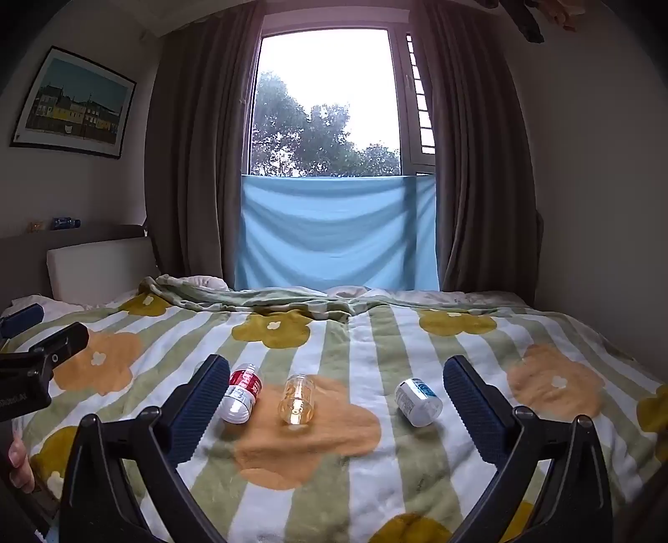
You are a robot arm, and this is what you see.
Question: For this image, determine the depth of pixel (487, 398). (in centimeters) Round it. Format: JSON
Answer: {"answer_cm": 7}

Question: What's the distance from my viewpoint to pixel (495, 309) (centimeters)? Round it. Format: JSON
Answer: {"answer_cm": 82}

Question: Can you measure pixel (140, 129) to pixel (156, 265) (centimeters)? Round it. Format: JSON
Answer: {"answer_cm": 83}

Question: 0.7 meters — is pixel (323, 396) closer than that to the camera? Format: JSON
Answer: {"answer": true}

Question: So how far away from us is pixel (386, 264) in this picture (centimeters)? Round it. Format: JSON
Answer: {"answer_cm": 130}

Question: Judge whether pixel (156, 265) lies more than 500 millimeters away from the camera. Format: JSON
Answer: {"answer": true}

